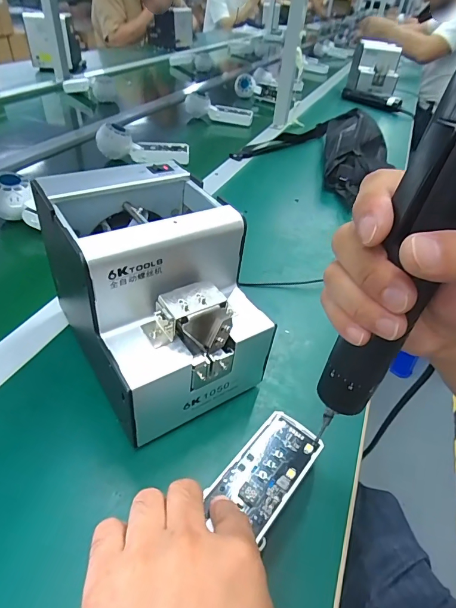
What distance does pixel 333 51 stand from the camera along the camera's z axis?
6.050ft

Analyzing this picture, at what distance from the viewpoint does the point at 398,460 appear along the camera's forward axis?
0.996m

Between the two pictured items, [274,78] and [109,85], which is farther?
[274,78]

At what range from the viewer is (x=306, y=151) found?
0.817 m

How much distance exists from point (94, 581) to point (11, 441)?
153mm

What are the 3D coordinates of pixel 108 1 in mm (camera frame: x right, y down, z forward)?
(-497, -1262, 1574)

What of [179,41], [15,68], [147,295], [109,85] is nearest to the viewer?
[147,295]

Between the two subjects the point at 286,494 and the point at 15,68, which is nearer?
the point at 286,494

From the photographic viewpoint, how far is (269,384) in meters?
0.354

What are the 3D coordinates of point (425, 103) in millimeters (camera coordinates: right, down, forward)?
(964, -979, 1838)

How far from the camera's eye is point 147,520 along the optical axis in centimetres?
18.6

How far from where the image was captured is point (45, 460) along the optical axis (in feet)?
0.894

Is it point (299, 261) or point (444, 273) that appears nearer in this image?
point (444, 273)

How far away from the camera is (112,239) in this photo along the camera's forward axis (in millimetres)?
245

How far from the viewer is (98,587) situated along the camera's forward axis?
0.533 feet

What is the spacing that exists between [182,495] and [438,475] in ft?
3.339

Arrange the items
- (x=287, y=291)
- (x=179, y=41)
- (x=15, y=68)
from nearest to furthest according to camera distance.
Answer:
(x=287, y=291)
(x=15, y=68)
(x=179, y=41)

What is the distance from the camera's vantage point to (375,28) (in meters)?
1.611

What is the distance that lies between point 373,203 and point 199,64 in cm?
142.8

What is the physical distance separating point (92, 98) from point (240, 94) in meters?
0.419

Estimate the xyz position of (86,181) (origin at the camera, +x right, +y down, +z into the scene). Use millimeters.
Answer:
(-114, -99, 304)

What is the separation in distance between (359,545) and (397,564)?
1.61 inches

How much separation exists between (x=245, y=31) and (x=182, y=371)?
241.1 cm
